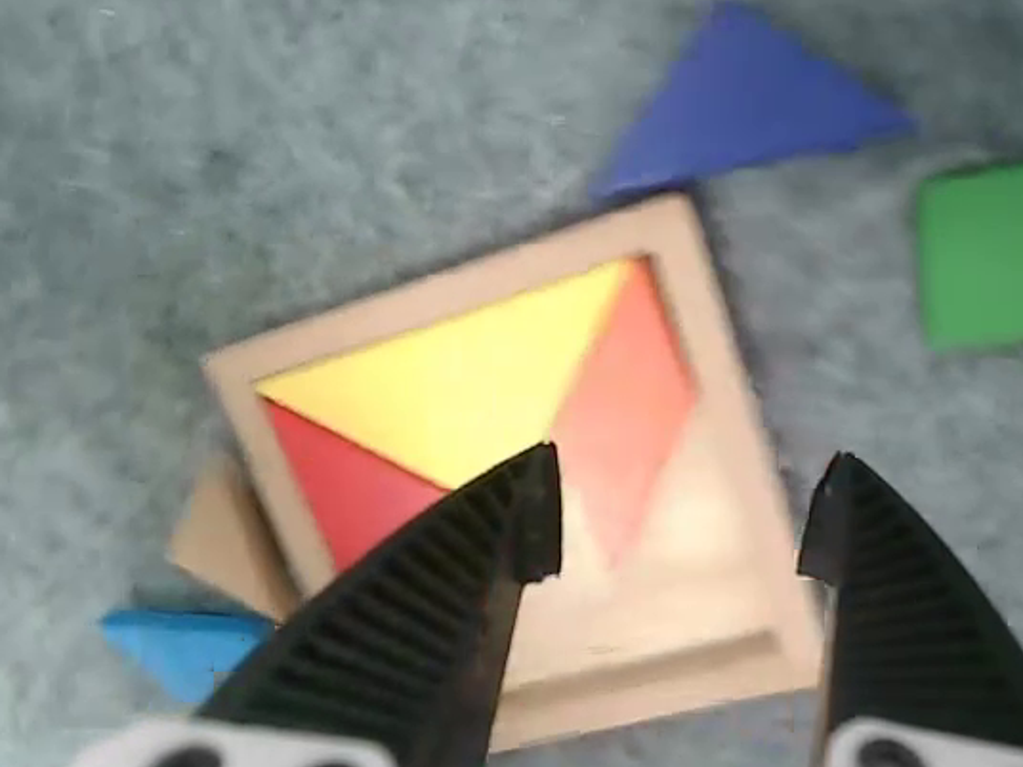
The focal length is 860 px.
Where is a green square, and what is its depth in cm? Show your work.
Location: (1016, 250)
Endpoints: (1013, 162), (1022, 345)
Size in the image = √((1022 - 1013)² + (345 - 162)²) = 183 px
Actual size ≈ 3.9 cm
Distance = focal length · actual size / size in the image = 860 · 3.9 / 183 = 18.3 cm
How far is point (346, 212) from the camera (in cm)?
22.7
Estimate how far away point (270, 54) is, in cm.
22.4
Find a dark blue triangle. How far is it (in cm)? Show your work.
Location: (747, 107)
Endpoints: (717, 3), (752, 165)
Size in the image = √((752 - 717)² + (165 - 3)²) = 166 px
Actual size ≈ 3.4 cm
Distance = focal length · actual size / size in the image = 860 · 3.4 / 166 = 17.6 cm
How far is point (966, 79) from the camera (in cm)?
18.1
